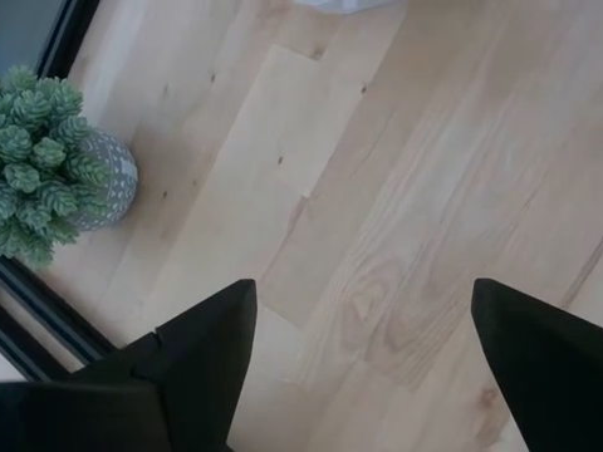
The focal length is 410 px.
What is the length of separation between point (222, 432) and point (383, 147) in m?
0.248

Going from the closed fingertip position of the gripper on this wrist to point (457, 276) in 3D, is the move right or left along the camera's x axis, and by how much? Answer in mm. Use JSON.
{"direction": "right", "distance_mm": 89}

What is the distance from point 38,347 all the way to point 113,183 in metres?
0.208

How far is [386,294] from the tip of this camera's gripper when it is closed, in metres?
0.191

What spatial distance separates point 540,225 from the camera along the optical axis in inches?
9.95

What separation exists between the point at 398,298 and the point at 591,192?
14.2 cm

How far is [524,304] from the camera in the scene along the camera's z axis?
83 millimetres

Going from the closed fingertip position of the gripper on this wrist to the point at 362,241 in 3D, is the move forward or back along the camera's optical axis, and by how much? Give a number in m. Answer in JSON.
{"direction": "forward", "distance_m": 0.192}

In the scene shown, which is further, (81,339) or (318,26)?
(81,339)

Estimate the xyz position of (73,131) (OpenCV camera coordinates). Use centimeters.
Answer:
(-16.3, -6.8, 30.2)

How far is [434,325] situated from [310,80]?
0.686 feet

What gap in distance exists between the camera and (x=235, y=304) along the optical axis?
89 mm

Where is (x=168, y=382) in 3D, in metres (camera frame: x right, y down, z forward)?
(-0.020, 0.024, 0.062)

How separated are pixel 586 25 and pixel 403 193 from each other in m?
0.158

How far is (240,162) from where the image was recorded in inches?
13.65

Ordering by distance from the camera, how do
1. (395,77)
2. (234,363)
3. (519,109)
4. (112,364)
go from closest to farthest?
(112,364), (234,363), (519,109), (395,77)

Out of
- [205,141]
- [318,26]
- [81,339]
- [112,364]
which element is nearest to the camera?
[112,364]

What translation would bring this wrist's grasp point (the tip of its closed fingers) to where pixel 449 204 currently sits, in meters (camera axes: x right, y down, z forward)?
(0.085, -0.035, 0.169)

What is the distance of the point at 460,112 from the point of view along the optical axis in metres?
0.277

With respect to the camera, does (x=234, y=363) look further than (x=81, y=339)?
No

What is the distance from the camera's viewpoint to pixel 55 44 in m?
0.420

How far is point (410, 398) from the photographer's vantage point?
280mm

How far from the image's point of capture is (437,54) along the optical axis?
285mm

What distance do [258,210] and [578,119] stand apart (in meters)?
0.237

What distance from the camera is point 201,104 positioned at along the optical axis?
0.366 m

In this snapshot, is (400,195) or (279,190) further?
(279,190)

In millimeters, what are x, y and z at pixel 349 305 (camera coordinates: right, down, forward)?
(37, 60, 302)
